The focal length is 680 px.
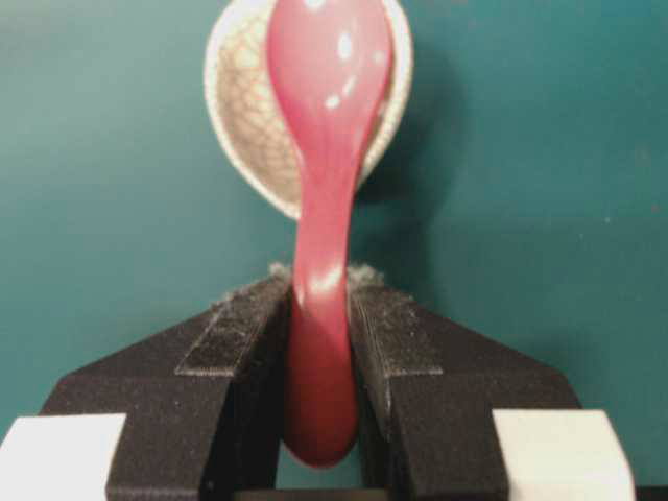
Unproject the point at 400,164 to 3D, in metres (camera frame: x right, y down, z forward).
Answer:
(0.022, -0.031, 0.216)

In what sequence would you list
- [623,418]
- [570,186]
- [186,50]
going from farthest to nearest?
[186,50], [570,186], [623,418]

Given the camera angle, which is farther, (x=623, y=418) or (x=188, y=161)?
(x=188, y=161)

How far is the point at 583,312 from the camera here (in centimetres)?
18.4

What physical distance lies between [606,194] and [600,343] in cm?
4.7

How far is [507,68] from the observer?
8.90 inches

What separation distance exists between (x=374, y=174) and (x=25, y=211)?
0.122 m

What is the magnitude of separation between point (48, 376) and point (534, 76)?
0.591 feet

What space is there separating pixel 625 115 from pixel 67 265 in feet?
0.603

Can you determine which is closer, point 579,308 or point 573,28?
point 579,308

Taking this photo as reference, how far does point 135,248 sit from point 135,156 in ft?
0.125

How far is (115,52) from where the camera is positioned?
264mm

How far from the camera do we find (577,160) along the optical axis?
20.5 centimetres

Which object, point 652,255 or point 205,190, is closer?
point 652,255

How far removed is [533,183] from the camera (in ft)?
0.671

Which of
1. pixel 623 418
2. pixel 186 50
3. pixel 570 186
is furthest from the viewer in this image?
pixel 186 50

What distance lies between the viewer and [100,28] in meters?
0.272

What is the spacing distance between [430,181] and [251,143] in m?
0.057

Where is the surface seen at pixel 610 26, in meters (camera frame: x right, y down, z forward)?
(0.093, -0.078, 0.226)

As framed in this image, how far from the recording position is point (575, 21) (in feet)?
0.753

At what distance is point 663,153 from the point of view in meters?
0.201

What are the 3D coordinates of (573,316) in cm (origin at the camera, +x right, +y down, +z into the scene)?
(6.6, 1.5, 18.4)

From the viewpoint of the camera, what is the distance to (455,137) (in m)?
0.217
